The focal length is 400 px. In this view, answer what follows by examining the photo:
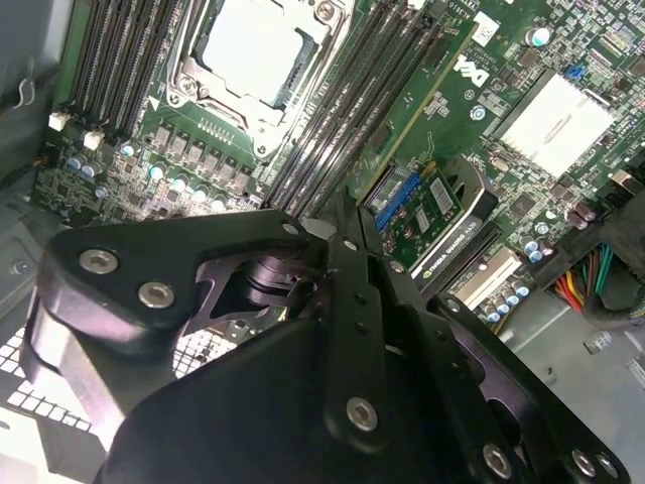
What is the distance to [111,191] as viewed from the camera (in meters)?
0.260

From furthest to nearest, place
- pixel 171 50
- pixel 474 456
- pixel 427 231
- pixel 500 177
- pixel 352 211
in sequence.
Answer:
1. pixel 500 177
2. pixel 171 50
3. pixel 427 231
4. pixel 352 211
5. pixel 474 456

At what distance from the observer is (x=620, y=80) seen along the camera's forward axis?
0.207m

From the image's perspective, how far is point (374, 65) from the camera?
0.686 ft

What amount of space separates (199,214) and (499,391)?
0.697ft

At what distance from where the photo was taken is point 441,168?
23.7 cm

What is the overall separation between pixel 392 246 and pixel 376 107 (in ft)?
0.253

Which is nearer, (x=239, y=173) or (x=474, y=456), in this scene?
(x=474, y=456)

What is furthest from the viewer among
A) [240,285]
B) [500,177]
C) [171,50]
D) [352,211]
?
[500,177]

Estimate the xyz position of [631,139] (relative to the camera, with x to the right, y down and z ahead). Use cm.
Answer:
(17.5, -5.6, 22.2)

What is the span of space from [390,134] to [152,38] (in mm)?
135

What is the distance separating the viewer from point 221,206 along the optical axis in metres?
0.255

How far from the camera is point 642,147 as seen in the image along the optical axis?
224mm

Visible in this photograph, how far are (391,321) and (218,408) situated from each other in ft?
0.195

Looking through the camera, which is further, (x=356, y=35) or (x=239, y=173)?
(x=239, y=173)

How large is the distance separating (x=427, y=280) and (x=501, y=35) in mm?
130

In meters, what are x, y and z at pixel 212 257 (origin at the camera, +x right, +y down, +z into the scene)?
(-0.025, 0.004, 0.091)

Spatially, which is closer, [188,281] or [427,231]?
[188,281]

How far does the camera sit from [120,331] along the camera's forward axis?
68 millimetres

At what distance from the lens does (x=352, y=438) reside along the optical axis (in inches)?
2.38

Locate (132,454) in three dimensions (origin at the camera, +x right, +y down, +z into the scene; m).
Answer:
(-0.025, 0.028, 0.052)

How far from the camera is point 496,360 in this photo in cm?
10.7

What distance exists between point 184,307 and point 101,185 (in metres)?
0.224
